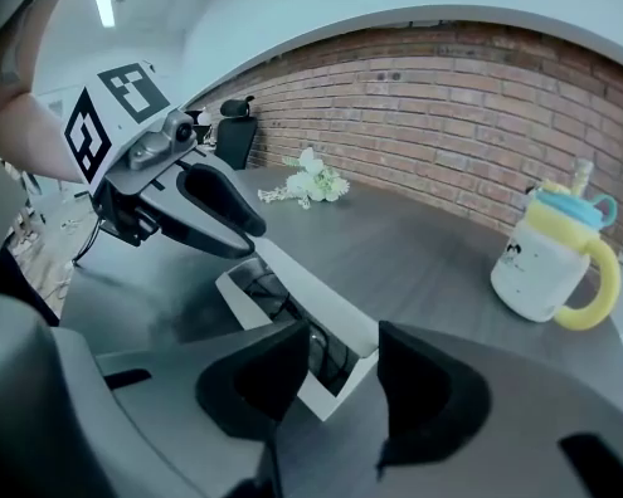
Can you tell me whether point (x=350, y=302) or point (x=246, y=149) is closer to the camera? Point (x=350, y=302).
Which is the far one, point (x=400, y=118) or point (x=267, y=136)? Point (x=267, y=136).
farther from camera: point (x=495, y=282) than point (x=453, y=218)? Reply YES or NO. NO.
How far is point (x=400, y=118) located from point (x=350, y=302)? 738mm.
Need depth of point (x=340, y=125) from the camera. 790mm.
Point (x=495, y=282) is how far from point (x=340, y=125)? 886mm.
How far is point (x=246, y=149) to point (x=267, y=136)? 188mm.
